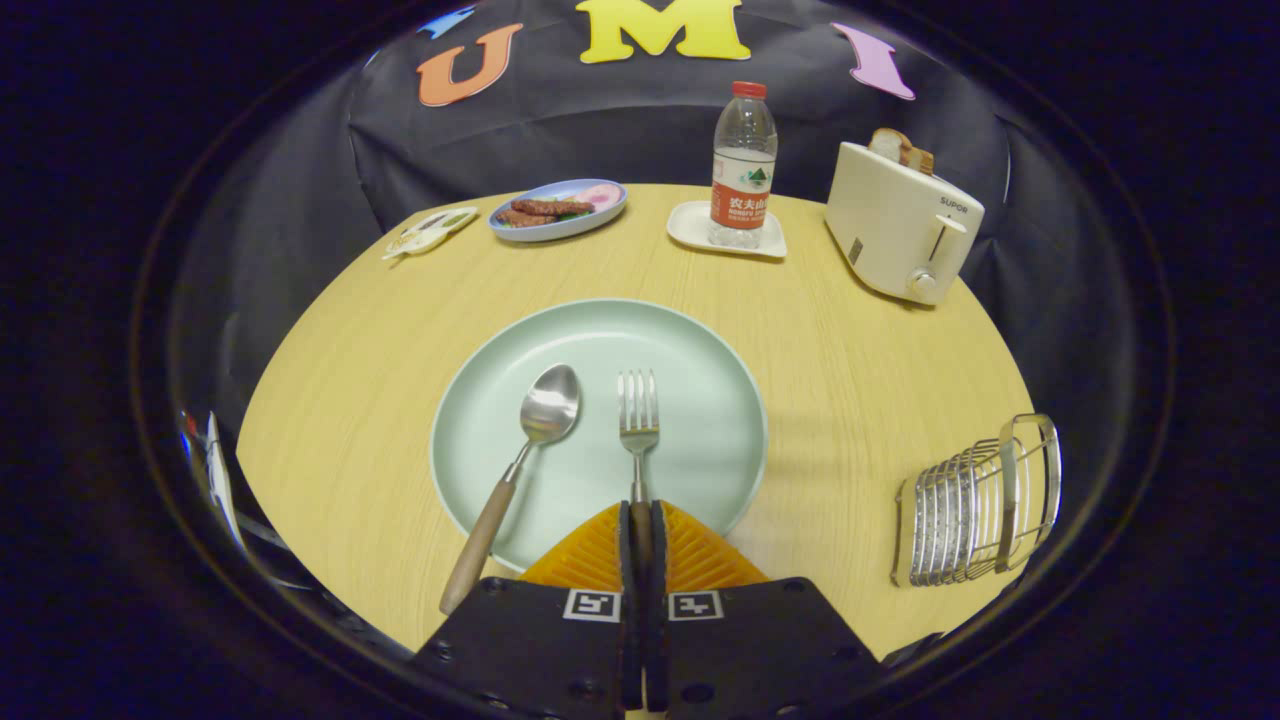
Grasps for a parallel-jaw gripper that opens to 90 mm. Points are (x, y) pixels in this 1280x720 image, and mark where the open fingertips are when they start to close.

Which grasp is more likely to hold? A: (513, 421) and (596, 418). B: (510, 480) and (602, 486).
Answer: A

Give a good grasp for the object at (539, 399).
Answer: [[511, 422], [597, 419]]

